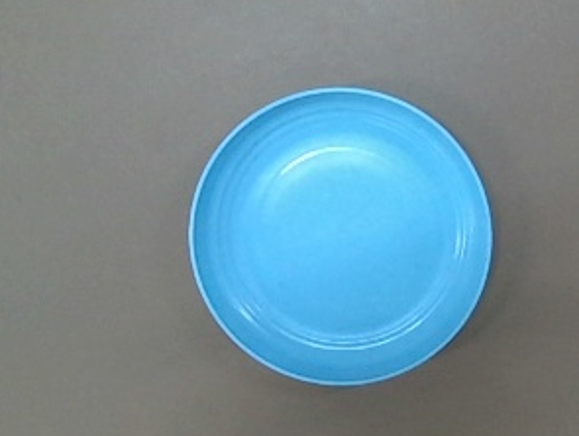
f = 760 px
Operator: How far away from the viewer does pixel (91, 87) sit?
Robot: 52.6 centimetres
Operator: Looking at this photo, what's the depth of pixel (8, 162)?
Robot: 54.1 centimetres
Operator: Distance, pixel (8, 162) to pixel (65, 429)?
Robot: 19.2 centimetres
